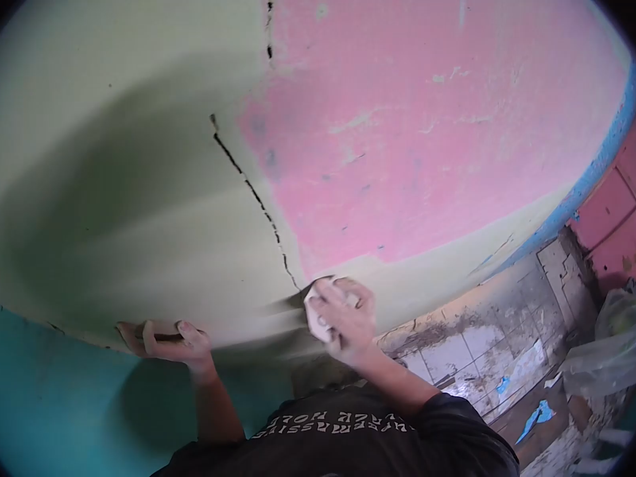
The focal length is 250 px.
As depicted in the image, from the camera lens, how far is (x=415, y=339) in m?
1.326

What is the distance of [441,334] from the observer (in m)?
1.305

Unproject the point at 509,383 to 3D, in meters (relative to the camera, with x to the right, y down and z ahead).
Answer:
(1.274, 0.926, 1.011)

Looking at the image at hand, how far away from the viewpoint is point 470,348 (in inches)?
47.48

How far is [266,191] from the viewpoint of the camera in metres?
0.160

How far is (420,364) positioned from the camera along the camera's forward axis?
1.247 m

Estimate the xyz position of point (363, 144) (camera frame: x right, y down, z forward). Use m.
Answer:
(0.031, -0.063, 0.154)

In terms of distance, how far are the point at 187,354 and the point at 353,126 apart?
13.97 inches

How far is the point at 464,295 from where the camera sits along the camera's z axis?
54.45 inches

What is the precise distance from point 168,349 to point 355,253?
28.7cm

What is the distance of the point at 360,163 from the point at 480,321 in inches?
63.53

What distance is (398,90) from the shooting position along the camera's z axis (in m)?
0.123

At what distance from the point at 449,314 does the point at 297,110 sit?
1588mm

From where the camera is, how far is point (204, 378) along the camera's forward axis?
0.351 m

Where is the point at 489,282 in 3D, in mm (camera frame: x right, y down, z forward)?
(1218, 295, 1401)

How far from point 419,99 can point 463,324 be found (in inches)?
62.12

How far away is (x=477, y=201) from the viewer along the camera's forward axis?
0.288 m

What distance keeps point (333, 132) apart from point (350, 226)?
0.112 meters
